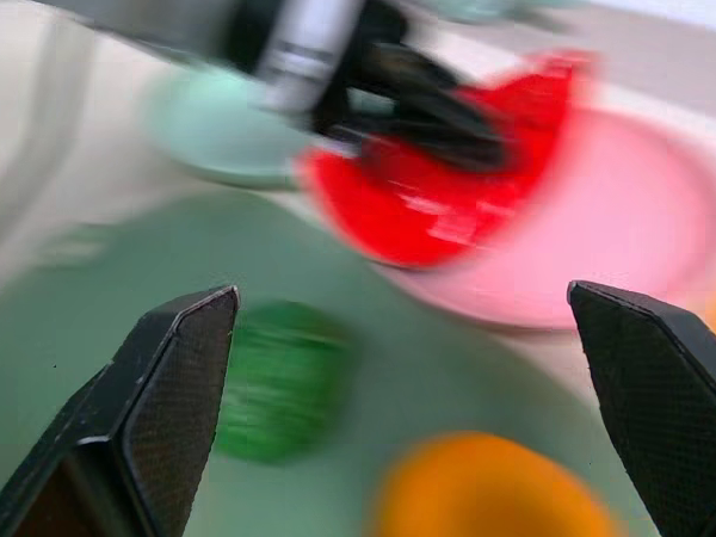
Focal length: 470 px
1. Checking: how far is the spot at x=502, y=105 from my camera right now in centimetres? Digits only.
21.4
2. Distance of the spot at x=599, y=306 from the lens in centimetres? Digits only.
8.9
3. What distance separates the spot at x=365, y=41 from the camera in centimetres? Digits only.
17.3
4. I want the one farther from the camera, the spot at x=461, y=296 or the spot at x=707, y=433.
spot at x=461, y=296
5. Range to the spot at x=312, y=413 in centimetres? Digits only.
16.5
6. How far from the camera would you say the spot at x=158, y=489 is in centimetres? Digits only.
6.3
